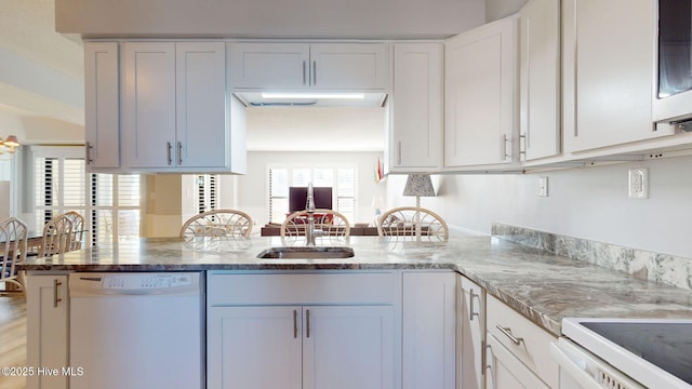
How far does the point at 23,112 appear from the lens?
17.6 feet

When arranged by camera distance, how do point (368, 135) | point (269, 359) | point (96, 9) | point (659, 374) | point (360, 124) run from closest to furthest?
point (659, 374)
point (269, 359)
point (96, 9)
point (360, 124)
point (368, 135)

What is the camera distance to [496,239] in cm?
239

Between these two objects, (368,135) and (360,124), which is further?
(368,135)

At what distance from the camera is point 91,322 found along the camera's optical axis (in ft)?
5.19

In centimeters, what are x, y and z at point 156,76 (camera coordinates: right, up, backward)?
(-120, 75, -212)

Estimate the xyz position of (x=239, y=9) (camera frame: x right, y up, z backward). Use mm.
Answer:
(-669, 1164, -2094)

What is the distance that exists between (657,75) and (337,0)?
175cm

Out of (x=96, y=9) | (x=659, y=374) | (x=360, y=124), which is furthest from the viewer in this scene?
(x=360, y=124)

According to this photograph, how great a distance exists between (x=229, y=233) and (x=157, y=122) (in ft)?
3.57

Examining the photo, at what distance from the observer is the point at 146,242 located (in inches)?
89.6

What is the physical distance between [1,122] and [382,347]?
22.8 ft

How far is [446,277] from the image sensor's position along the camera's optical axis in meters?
1.63

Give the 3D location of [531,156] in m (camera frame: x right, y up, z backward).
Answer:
(0.91, 0.19, -1.64)

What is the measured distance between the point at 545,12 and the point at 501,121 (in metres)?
0.54

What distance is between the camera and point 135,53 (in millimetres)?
2113

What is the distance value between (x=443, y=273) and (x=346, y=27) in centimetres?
160

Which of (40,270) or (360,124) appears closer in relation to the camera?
(40,270)

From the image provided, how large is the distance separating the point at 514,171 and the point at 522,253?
566mm

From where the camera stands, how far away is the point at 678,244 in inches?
46.9

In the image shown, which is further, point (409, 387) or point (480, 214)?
point (480, 214)

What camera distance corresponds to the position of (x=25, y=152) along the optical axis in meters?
5.87

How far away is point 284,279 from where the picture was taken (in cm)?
159
